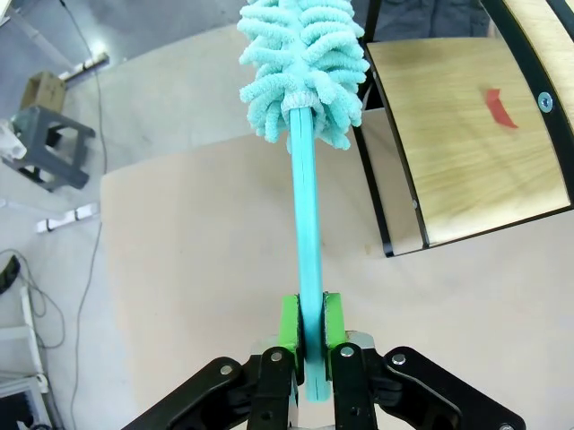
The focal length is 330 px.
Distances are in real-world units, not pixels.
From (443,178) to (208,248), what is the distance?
0.993 feet

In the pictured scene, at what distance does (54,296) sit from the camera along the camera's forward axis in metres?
1.337

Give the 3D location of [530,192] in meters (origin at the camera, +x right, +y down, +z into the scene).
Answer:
(0.221, -0.026, 0.245)

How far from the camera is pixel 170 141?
4.766 feet

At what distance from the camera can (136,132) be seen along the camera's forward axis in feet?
4.856

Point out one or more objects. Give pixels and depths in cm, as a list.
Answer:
- teal fluffy duster [305, 63]: 13.1 cm

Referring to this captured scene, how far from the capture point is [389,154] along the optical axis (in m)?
0.428

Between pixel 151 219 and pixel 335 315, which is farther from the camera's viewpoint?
pixel 151 219

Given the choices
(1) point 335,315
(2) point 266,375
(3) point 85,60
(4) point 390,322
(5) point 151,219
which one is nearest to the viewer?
(2) point 266,375

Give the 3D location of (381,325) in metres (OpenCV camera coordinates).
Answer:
(0.115, 0.135, 0.393)

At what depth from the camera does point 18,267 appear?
1381 millimetres

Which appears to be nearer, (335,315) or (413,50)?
(335,315)

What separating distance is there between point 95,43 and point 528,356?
8.152 ft

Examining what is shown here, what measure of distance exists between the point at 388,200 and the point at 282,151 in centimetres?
15.7

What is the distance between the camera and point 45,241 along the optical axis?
139.3 cm

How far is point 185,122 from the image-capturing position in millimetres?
1467

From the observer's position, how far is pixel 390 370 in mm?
94

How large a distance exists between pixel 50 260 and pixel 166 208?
4.769 ft
